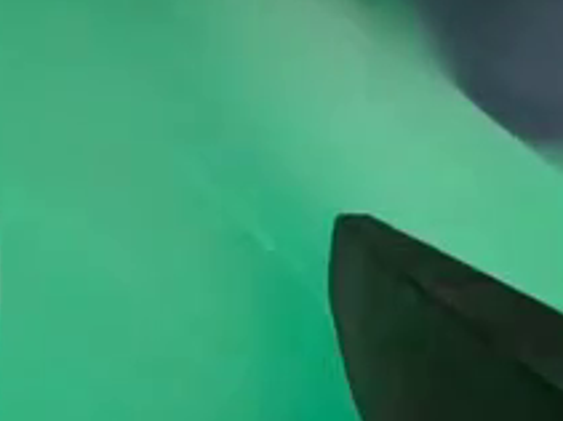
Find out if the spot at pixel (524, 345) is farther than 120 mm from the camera No.
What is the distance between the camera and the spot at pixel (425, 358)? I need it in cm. About 9.5 cm.
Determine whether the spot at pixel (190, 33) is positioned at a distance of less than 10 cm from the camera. No.
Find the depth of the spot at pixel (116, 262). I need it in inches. About 10.6 in.
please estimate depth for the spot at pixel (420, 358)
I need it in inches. About 3.8 in.
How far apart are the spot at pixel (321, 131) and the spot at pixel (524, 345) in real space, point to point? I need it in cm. About 18.9 cm.
